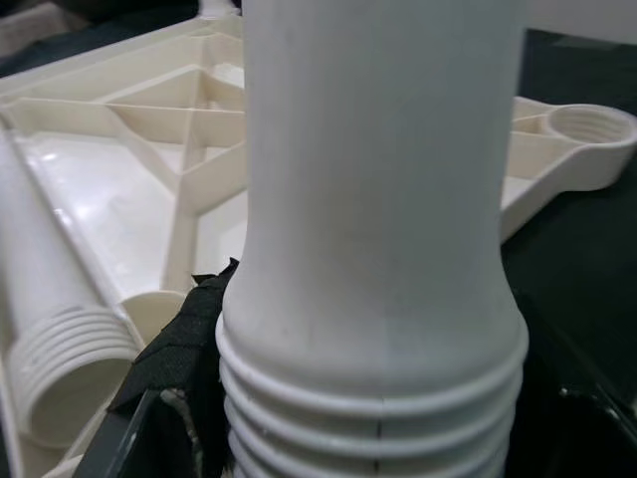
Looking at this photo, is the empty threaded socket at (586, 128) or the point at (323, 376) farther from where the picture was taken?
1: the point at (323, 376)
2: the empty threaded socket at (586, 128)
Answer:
2: the empty threaded socket at (586, 128)
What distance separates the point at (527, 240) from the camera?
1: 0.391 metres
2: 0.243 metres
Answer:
2: 0.243 metres
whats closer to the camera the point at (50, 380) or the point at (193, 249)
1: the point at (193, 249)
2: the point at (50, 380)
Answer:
2: the point at (50, 380)
